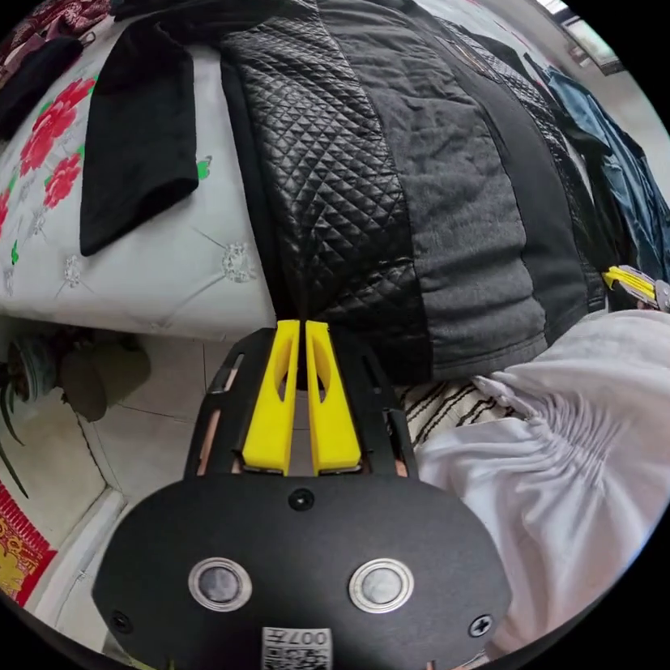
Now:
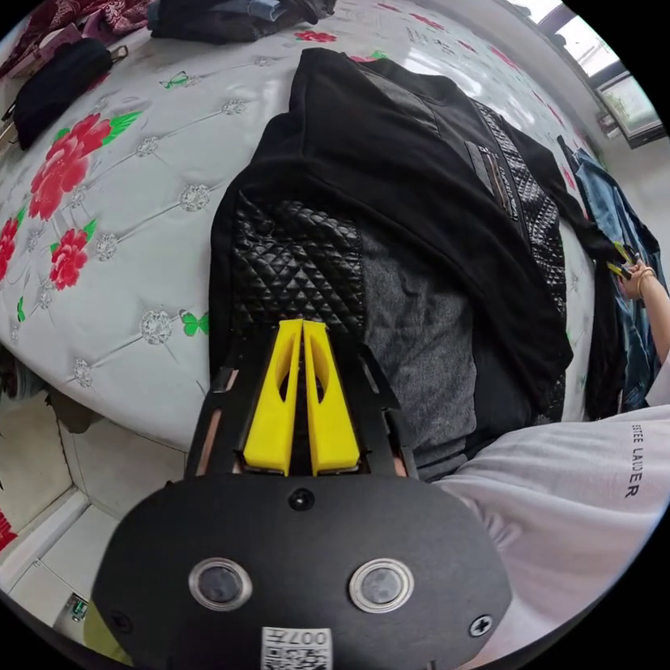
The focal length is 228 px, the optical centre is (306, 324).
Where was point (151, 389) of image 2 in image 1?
[157, 264]
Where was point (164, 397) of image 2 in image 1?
[172, 269]
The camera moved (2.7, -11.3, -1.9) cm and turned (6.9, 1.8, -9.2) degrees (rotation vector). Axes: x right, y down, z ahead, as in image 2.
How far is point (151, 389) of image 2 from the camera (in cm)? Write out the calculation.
Same point in image 1: (157, 264)
Lens distortion: too large to triangulate
Depth by eye ≈ 18.7 cm
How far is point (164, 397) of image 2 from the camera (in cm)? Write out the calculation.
Same point in image 1: (172, 269)
Lens distortion: too large to triangulate
Depth by eye ≈ 18.9 cm
